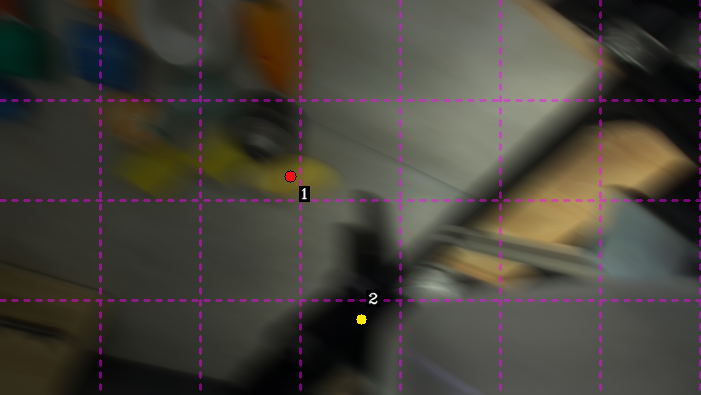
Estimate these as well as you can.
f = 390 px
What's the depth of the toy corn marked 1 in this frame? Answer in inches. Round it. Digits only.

14

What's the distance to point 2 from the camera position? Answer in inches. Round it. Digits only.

4

